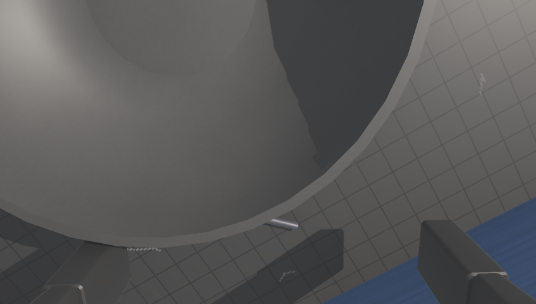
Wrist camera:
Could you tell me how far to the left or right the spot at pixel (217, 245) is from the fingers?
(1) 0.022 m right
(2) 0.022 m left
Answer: 2
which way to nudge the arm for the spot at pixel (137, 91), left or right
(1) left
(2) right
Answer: 1
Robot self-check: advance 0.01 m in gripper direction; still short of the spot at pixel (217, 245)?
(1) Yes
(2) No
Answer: 1
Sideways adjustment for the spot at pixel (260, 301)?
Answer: 0.005 m left.
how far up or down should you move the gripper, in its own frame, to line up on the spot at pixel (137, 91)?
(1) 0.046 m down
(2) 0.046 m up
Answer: 2
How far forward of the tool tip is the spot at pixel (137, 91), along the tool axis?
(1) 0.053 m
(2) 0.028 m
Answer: 2
